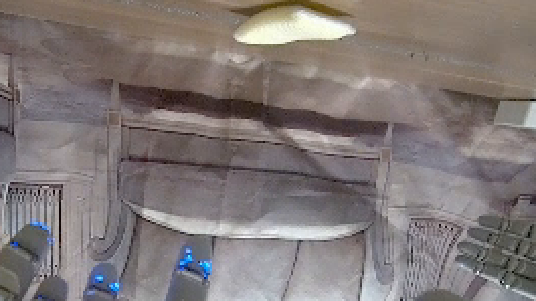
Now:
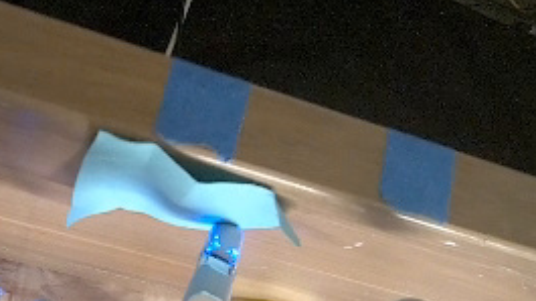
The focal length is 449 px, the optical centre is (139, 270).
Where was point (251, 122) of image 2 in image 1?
out of view
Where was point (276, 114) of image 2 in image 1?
out of view
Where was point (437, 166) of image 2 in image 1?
out of view
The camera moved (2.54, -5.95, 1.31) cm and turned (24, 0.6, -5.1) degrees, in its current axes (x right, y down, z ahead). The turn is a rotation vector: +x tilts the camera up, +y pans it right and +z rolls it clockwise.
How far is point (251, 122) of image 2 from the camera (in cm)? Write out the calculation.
Match in image 1: out of view, so can't triangulate
Depth ≈ 12.8 cm
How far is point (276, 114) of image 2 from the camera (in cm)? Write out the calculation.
Match in image 1: out of view, so can't triangulate
Depth ≈ 13.0 cm
